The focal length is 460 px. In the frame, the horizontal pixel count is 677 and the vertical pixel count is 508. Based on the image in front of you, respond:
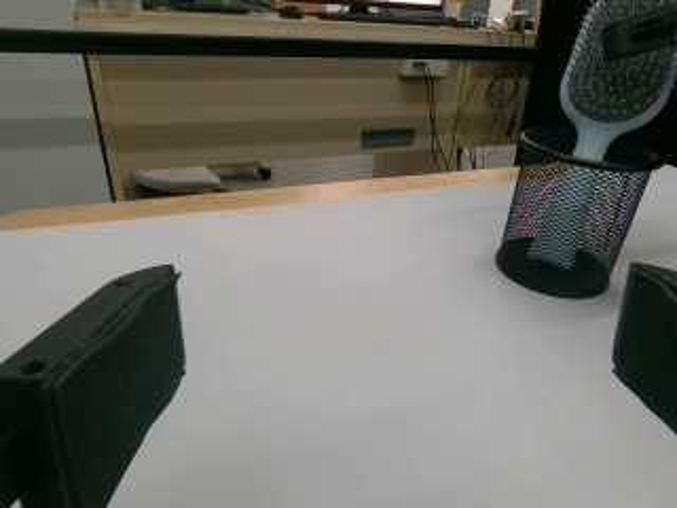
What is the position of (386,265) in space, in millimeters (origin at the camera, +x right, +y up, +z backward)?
(36, -9, -343)

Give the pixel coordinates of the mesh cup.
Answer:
(578, 225)

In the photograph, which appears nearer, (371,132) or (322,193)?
(322,193)

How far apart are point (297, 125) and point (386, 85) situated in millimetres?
328

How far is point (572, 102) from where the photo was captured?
32.1 cm

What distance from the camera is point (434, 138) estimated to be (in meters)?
1.689

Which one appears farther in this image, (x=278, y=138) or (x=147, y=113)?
(x=278, y=138)

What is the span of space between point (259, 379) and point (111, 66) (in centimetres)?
124.5

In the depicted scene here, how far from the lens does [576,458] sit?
19.9 cm

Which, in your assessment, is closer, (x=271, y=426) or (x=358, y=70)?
(x=271, y=426)

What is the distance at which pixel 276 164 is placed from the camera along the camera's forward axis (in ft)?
7.726

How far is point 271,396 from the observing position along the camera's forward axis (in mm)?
225

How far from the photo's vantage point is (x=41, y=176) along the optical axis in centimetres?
123.6

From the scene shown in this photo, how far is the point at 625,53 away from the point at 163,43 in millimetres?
918

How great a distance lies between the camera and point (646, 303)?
8.2cm

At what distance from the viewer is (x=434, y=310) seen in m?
0.296

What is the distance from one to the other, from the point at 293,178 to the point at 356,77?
0.814 m

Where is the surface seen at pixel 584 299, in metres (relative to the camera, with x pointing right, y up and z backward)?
(0.171, -0.032, -0.314)
